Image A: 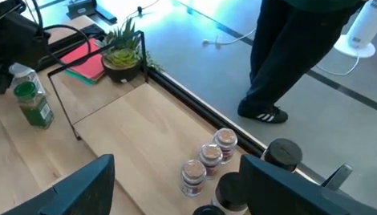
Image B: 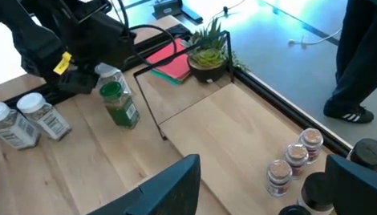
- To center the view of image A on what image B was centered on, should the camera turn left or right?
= left
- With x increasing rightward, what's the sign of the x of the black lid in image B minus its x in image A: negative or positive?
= positive
